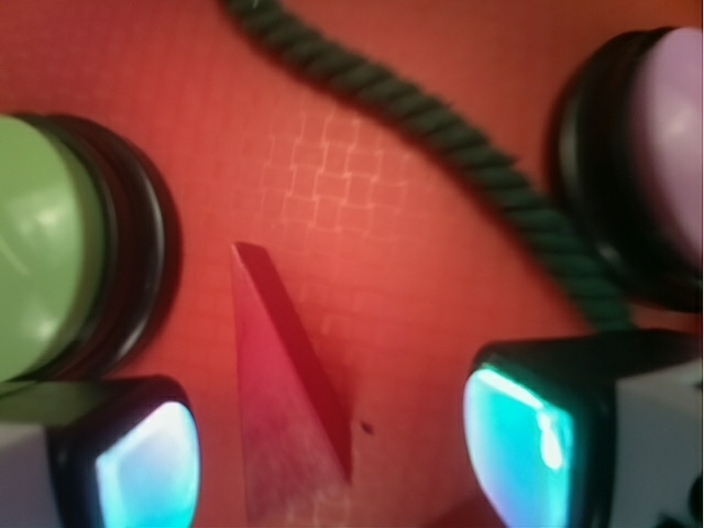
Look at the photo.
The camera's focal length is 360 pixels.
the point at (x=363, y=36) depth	11.1 centimeters
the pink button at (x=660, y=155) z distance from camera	7.3 centimeters
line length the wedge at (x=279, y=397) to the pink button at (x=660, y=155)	9.8 centimeters
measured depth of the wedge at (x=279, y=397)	7.6 centimeters
